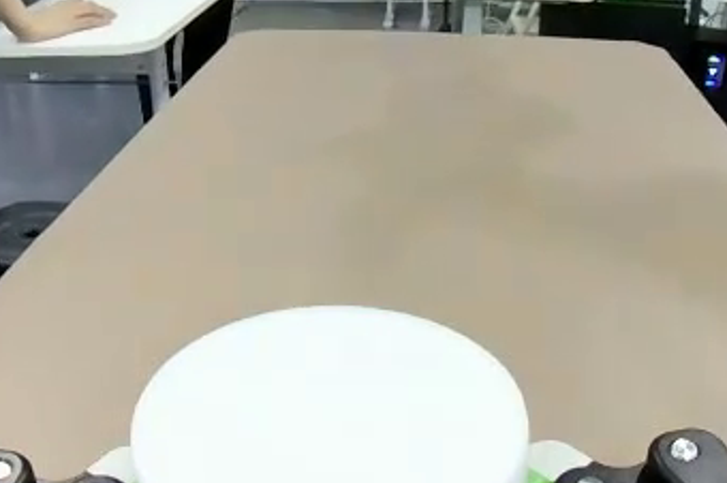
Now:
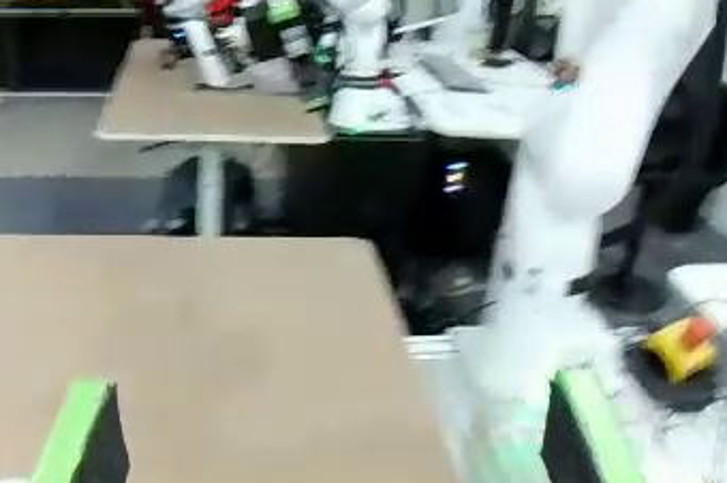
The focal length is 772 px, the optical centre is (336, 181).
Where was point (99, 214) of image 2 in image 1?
hidden
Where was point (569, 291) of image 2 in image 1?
out of view
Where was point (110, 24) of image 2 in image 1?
out of view
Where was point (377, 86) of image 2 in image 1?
out of view
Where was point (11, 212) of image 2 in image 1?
hidden
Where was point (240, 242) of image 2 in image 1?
[527, 38]
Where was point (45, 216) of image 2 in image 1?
hidden
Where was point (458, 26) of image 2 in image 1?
out of view
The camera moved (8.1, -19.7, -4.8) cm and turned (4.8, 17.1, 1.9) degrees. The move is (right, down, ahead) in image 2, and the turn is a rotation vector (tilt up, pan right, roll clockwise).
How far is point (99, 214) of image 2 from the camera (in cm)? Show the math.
Match in image 1: hidden, so can't triangulate
Depth ≈ 339.1 cm
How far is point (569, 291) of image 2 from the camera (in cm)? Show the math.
Match in image 1: out of view, so can't triangulate
Depth ≈ 95.7 cm
